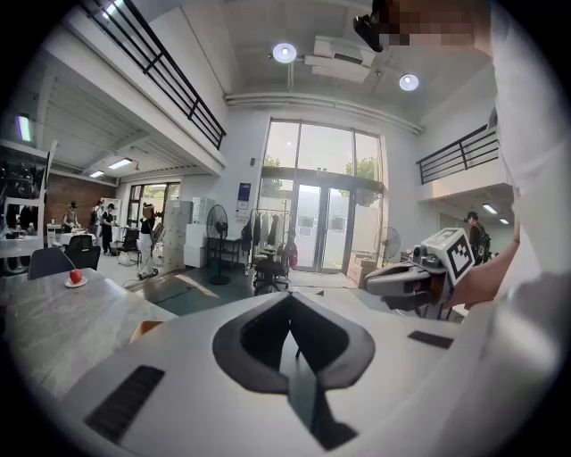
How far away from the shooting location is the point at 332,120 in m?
3.360

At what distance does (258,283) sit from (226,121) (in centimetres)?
457.8

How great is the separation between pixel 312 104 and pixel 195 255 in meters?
5.102

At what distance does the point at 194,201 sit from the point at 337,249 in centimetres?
398.1

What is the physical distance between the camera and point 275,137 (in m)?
3.522

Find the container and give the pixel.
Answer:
[144,330]

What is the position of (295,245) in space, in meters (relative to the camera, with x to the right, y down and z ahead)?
(0.196, 0.457, 3.499)

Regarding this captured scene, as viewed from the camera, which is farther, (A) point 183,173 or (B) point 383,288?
(A) point 183,173

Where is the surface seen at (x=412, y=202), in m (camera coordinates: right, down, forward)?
(3.610, -0.740, 3.067)

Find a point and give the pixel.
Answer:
(290,295)

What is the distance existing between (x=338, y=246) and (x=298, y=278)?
1367 mm

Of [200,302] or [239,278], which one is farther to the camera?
[239,278]

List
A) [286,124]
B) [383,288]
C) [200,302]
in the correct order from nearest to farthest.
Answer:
[383,288]
[200,302]
[286,124]

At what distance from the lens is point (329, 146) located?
3499mm

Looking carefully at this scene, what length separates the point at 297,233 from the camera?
11.492ft

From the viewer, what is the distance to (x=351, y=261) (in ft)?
10.838

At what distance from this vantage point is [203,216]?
9.951 feet

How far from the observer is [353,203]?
346.6cm

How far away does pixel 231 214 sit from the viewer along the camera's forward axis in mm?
3295
